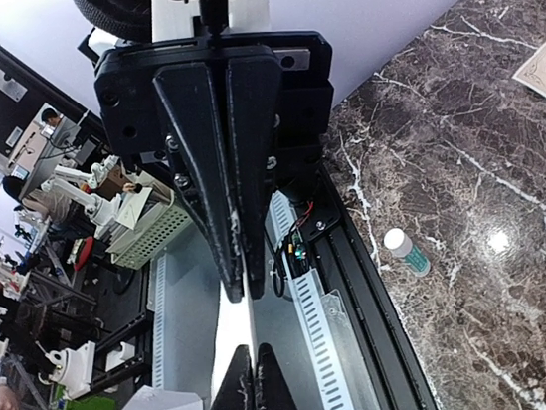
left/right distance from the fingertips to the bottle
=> Close to 5.6 inches right.
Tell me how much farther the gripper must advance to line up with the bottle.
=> Approximately 7.7 inches.
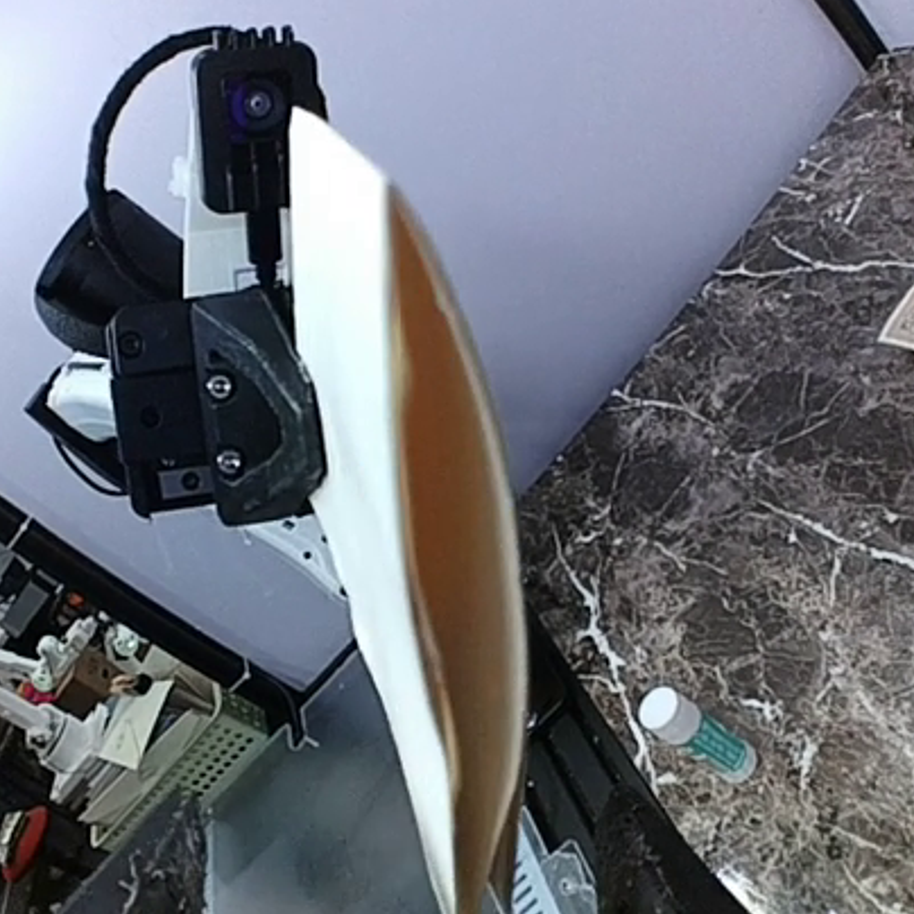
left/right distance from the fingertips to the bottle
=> Close to 5.1 inches right.
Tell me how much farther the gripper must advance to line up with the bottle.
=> Approximately 7.5 inches.
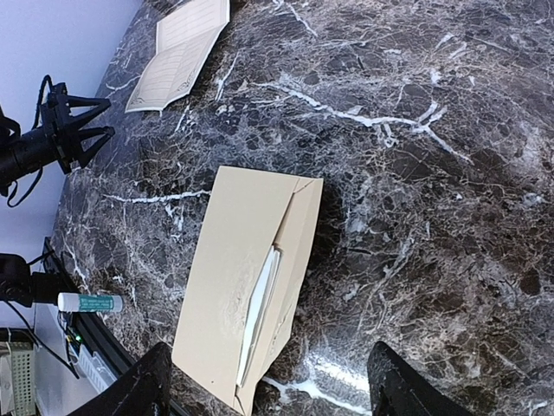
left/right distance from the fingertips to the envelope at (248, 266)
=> Close to 0.7 inches left.
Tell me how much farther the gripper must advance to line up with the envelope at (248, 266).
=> Approximately 5.7 inches.
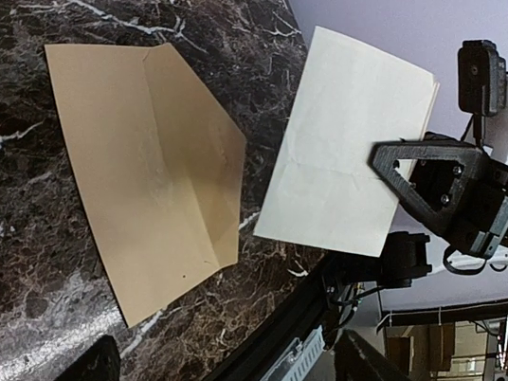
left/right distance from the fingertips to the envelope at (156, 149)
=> Close to 2.2 inches left.
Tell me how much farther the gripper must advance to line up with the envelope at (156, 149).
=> Approximately 7.4 inches.
